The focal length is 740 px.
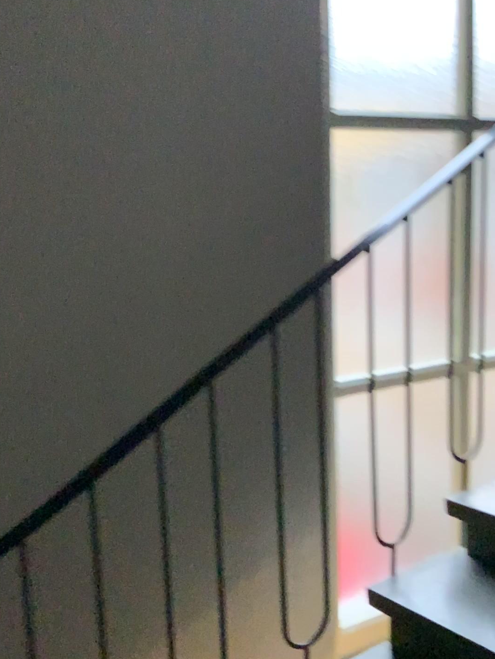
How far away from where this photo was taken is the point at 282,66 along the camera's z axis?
6.43ft

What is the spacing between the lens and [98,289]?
174cm

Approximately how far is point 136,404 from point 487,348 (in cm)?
157

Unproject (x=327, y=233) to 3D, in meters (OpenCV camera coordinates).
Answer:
(0.24, -0.29, 2.28)

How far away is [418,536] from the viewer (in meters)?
2.69

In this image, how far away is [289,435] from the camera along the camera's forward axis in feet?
6.91

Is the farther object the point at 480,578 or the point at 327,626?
the point at 327,626

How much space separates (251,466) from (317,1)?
1.28 meters

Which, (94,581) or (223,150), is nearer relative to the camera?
(94,581)

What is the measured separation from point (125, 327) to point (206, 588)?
28.3 inches

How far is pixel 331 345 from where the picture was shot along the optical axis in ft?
7.76

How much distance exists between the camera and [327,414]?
7.35ft

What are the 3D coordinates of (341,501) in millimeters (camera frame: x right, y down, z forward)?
(325, 596, 2596)

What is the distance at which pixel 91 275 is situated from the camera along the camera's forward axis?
67.9 inches

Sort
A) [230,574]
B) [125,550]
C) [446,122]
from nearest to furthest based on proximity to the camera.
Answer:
[125,550] → [230,574] → [446,122]

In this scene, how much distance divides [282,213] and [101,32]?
0.65 meters

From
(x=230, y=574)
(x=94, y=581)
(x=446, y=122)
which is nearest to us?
(x=94, y=581)

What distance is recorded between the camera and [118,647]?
1863 mm

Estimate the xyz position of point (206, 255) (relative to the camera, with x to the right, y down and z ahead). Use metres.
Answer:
(-0.11, -0.19, 1.90)

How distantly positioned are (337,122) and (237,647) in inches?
63.7

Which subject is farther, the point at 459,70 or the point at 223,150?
the point at 459,70

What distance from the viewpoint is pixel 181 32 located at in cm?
178

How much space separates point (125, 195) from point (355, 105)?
102 cm
